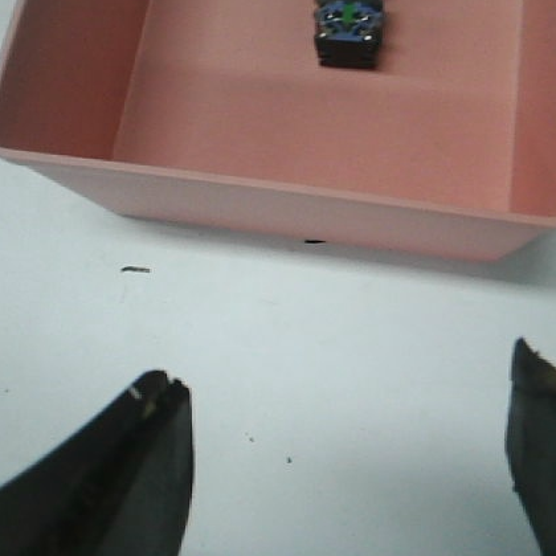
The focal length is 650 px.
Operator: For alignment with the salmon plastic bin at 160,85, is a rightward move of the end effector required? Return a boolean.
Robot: False
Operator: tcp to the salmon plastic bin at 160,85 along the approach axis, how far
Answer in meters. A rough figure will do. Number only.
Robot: 0.29
